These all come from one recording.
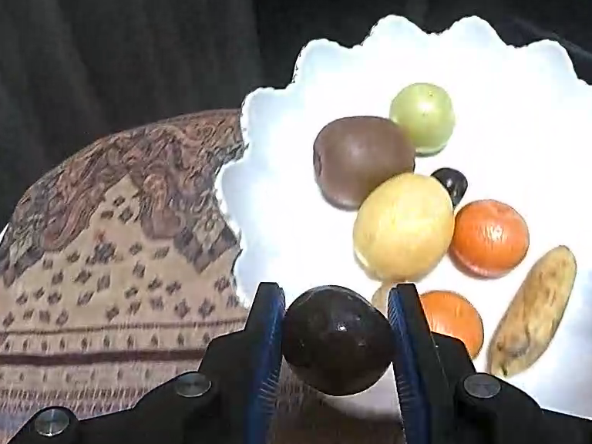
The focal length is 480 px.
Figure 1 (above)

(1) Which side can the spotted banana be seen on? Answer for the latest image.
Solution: right
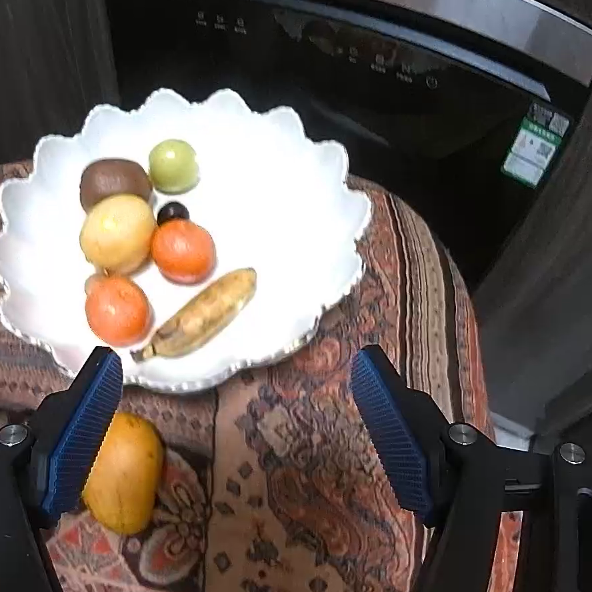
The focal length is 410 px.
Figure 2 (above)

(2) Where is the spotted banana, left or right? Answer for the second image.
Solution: left
